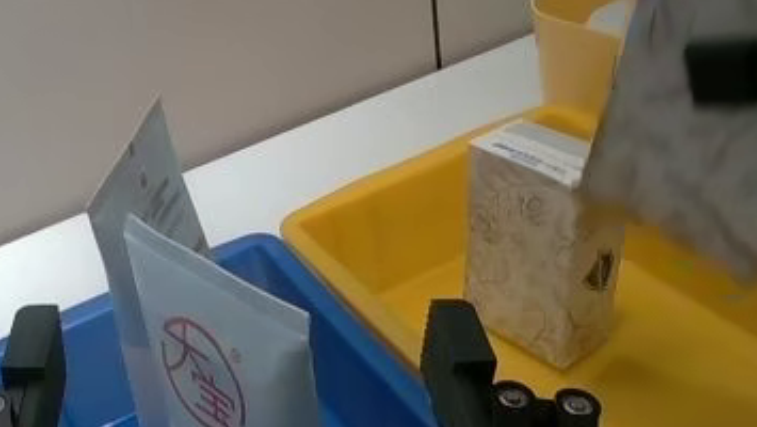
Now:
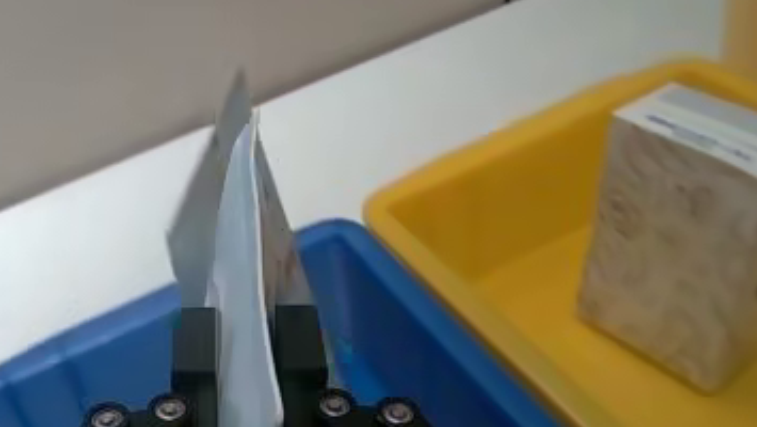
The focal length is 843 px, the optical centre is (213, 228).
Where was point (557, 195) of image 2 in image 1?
[451, 218]
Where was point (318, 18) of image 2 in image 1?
[269, 82]
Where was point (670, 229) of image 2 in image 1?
[518, 233]
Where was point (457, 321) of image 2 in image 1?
[345, 306]
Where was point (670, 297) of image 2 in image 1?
[526, 291]
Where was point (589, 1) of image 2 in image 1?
[508, 66]
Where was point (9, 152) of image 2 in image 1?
[2, 196]
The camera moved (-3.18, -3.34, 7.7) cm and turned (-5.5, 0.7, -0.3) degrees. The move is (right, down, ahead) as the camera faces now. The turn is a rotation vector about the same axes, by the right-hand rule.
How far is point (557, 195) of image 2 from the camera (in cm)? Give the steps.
In image 1: (451, 218)
Lens distortion: small
Without the rotation = (451, 218) rotated by (5.5, -0.7, 0.3) degrees = (441, 138)
Parallax in x = 441 - 557 = -116 px
Pixels from centre = 441 - 213 = 228 px
Depth = (focal length * move right - pixels from centre * move ahead) / parallax = (843 * (-3.18) - 228 * 7.7) / (-116) = (-2680.74 - 1755.6) / (-116) = -4436.34 / (-116) = 38.2 cm
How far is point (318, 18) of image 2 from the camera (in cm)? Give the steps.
In image 1: (269, 82)
Lens distortion: small
Without the rotation = (269, 82) rotated by (5.5, -0.7, 0.3) degrees = (261, -3)
Parallax in x = 261 - 318 = -57 px
Pixels from centre = 261 - 213 = 48 px
Depth = (focal length * move right - pixels from centre * move ahead) / parallax = (843 * (-3.18) - 48 * 7.7) / (-57) = (-2680.74 - 369.6) / (-57) = -3050.34 / (-57) = 53.5 cm
